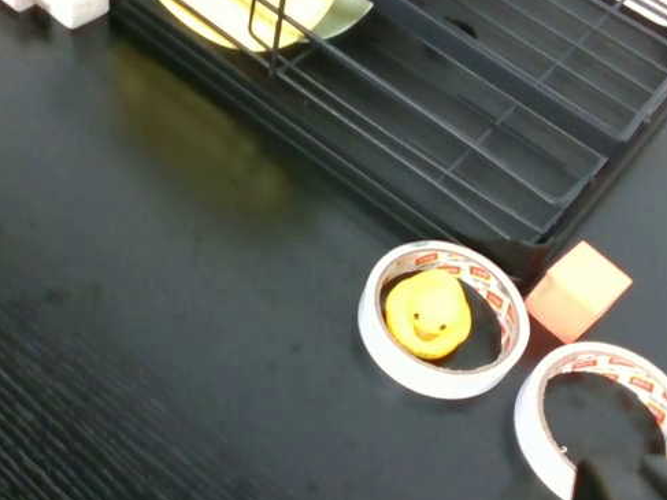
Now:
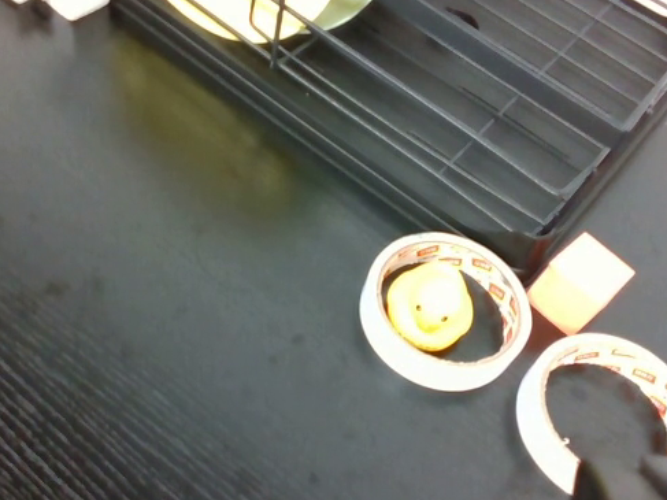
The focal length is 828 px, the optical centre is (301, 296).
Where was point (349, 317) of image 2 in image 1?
[348, 325]
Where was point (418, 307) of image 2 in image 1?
[416, 315]
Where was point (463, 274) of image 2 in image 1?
[461, 282]
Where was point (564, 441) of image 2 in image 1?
[562, 450]
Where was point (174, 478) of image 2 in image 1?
[172, 486]
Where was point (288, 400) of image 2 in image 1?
[286, 408]
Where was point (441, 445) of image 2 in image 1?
[439, 454]
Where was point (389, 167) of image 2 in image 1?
[387, 176]
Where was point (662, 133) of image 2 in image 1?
[659, 142]
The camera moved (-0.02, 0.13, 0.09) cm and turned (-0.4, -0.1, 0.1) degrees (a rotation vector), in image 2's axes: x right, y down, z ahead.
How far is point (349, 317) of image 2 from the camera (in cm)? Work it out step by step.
Same point in image 1: (348, 325)
Lens distortion: small
Without the rotation = (348, 325) rotated by (0.4, 0.1, -0.1) degrees = (349, 319)
Shift in y = 319 − 317 = 2 px, too small to triangulate
Depth by eye ≈ 45.8 cm
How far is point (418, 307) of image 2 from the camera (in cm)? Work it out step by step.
Same point in image 1: (416, 315)
Lens distortion: small
Without the rotation = (416, 315) rotated by (0.4, 0.1, -0.1) degrees = (417, 309)
Shift in y = 309 − 307 = 2 px, too small to triangulate
Depth by eye ≈ 43.3 cm
